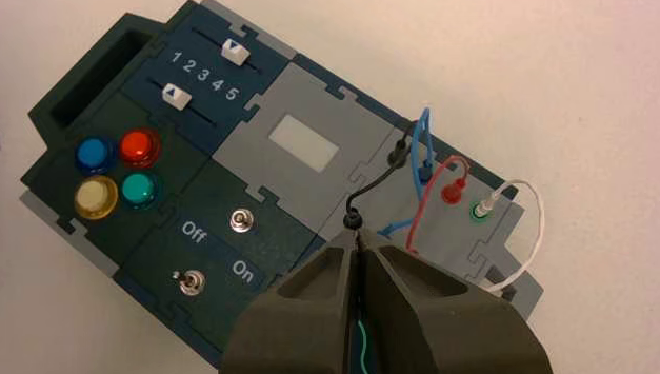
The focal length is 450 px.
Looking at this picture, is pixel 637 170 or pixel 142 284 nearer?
pixel 142 284

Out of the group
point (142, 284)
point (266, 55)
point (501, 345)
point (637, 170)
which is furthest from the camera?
point (637, 170)

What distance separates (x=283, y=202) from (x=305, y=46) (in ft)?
0.67

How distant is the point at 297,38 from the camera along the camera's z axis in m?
0.46

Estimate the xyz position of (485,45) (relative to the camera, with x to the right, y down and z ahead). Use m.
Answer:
(0.159, -0.144, 0.447)

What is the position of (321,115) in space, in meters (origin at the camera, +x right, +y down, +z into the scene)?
(-0.006, -0.055, 0.340)

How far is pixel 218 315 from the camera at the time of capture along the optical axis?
305 millimetres

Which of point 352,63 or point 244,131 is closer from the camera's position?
point 244,131

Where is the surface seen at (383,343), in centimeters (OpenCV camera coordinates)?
(1.3, 3.9, 11.3)

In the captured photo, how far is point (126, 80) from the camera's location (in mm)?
354

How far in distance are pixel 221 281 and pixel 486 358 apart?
0.857 ft

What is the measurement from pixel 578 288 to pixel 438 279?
0.35m

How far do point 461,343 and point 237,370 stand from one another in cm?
3.6

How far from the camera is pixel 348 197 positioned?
0.32 meters

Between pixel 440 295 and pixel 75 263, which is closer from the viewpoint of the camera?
pixel 440 295

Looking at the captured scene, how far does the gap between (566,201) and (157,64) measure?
14.68 inches

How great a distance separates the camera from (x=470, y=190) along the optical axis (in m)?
0.32

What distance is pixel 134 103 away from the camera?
34.8 centimetres

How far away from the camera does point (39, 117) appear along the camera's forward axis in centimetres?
35.1

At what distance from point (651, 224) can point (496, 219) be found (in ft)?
0.61

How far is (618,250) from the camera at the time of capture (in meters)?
0.39

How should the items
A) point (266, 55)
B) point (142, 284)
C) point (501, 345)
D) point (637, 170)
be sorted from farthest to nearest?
1. point (637, 170)
2. point (266, 55)
3. point (142, 284)
4. point (501, 345)

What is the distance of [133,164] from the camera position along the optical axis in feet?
1.10
